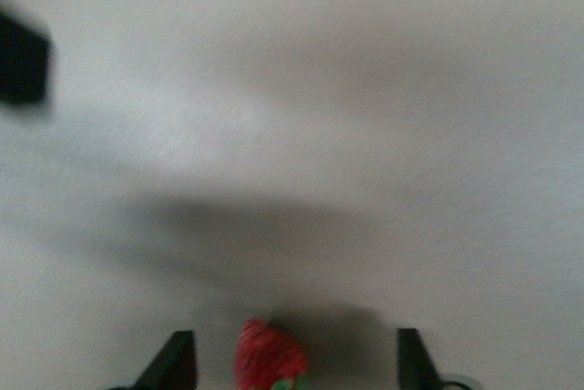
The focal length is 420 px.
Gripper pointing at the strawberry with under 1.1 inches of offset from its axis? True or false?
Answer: true
